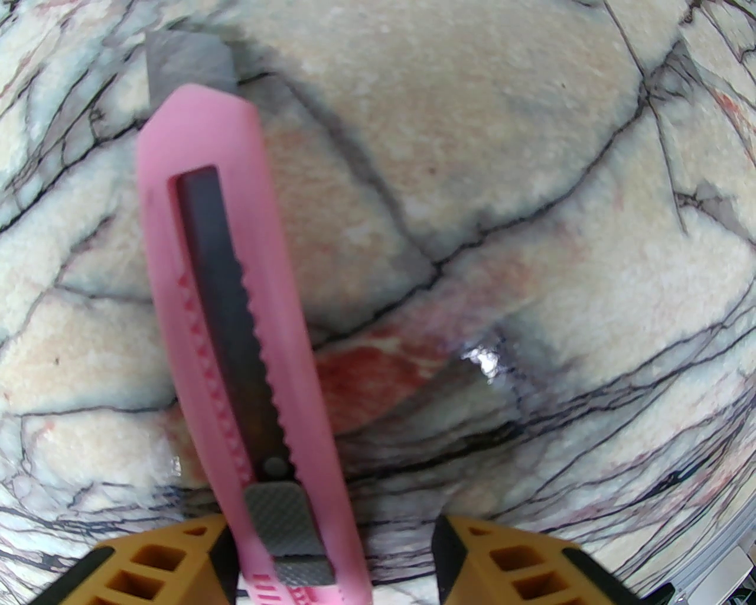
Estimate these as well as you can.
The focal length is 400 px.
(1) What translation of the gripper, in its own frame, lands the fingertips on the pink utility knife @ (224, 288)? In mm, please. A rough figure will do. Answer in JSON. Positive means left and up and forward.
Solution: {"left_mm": 22, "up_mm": 57, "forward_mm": 2}
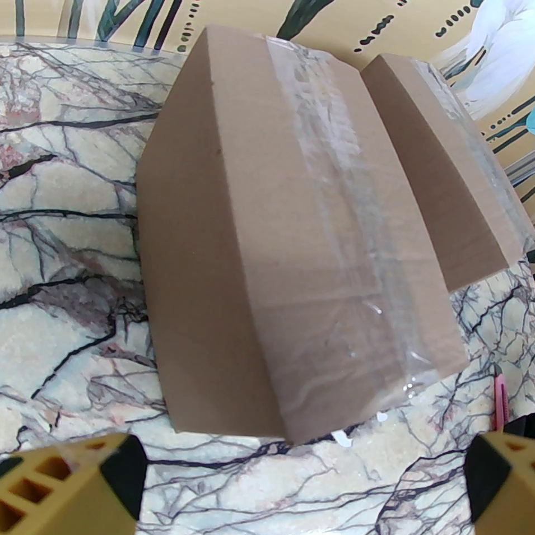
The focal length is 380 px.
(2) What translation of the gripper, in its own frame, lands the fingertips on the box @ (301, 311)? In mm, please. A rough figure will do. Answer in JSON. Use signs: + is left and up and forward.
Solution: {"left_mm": -6, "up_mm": 2, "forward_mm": 64}
